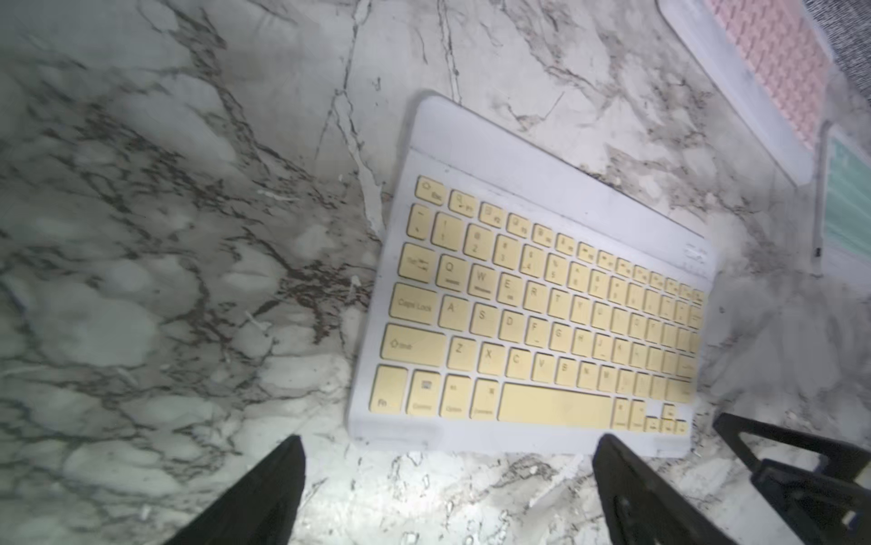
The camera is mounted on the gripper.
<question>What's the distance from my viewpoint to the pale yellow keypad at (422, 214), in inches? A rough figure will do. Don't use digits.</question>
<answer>six inches</answer>
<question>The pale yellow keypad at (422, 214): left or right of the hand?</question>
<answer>left</answer>
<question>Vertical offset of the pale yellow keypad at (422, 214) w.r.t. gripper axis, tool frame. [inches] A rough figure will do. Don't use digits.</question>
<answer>two inches up</answer>
